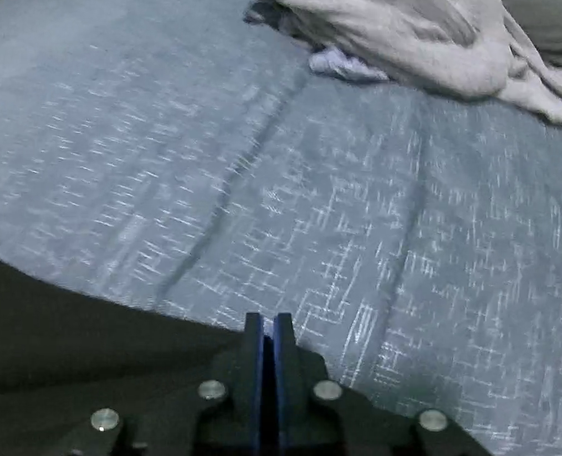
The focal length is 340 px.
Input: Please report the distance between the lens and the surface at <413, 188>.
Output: 21.5 centimetres
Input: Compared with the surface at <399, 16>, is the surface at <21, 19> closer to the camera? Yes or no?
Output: No
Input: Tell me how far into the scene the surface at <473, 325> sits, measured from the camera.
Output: 16.3 centimetres
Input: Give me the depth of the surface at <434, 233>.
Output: 19.5 centimetres
